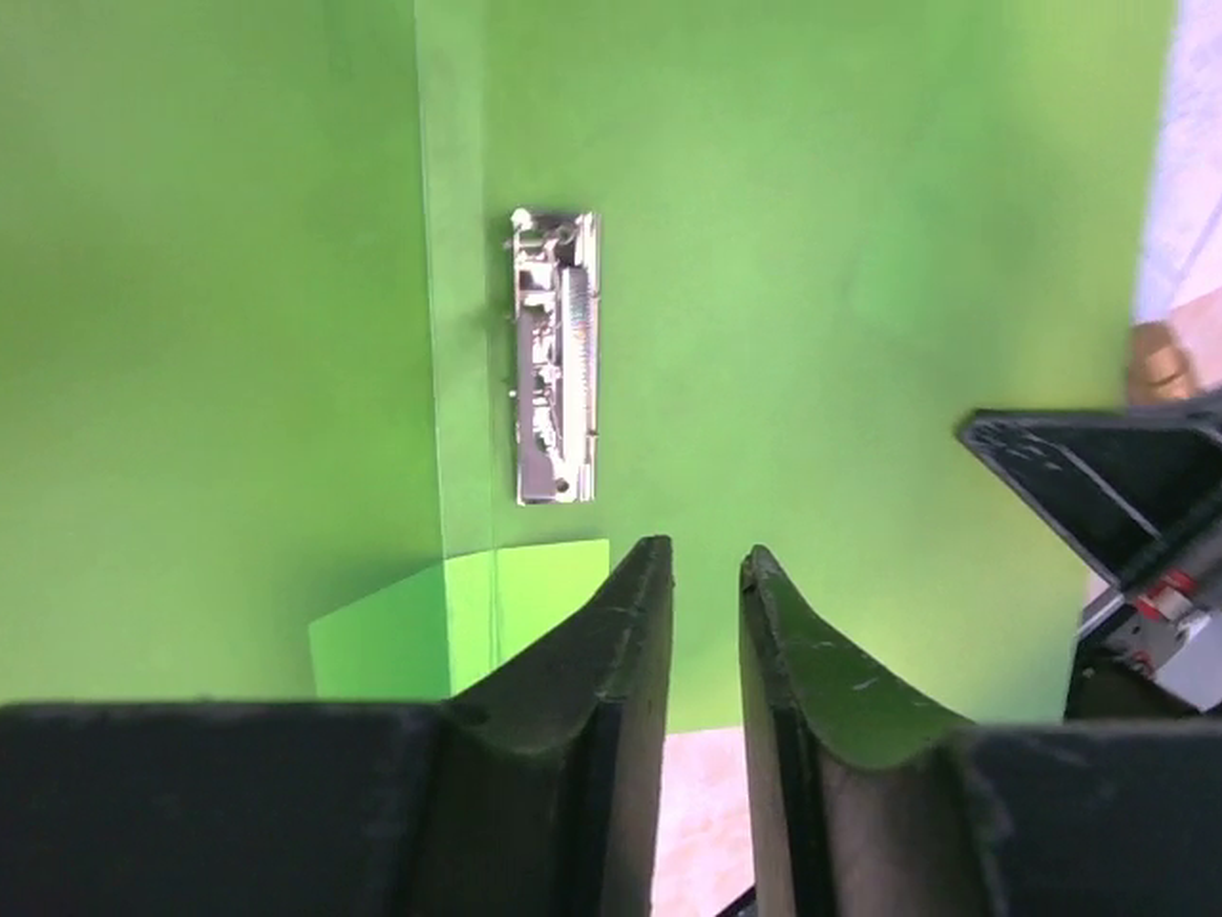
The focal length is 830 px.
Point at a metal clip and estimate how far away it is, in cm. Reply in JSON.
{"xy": [552, 237], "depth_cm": 26.6}
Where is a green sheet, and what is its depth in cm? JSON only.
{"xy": [856, 167], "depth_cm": 31.6}
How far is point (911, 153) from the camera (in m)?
0.326
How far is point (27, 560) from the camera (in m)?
0.227
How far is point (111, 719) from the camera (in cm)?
3.4
